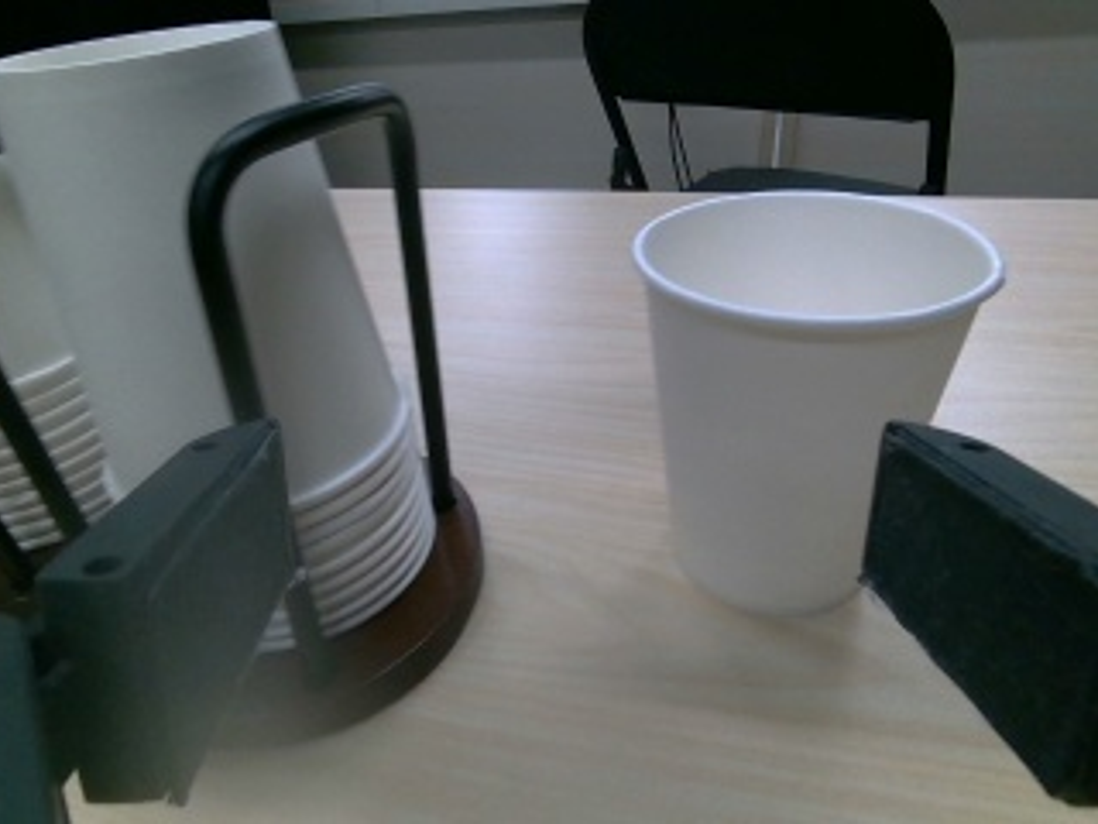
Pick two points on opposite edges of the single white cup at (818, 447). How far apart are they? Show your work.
True span ≈ 10.6 cm
Endpoints: (818, 193), (818, 609)
Span in the image = 609 − 193 = 416 px
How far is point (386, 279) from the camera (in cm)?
40.4
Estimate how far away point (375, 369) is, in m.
0.174
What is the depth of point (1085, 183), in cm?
128.5
